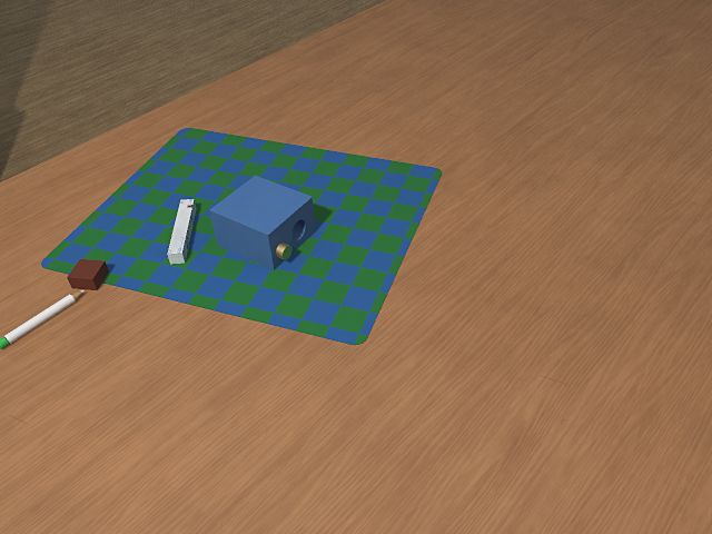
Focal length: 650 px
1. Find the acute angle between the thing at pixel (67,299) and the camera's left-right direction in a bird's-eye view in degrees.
51
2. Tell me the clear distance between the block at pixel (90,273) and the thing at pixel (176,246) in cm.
5.9
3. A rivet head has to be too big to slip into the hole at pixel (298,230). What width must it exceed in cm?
2.2
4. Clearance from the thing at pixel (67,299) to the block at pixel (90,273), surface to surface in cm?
0.5
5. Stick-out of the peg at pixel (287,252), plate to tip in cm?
0.8
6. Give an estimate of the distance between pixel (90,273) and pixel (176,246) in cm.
8.3
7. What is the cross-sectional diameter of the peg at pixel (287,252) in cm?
1.5
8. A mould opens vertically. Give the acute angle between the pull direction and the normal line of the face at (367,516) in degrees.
0
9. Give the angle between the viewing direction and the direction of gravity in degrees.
48
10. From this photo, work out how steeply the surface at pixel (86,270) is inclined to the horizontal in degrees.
0
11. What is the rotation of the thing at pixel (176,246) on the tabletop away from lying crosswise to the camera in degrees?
87
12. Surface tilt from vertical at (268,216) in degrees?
90
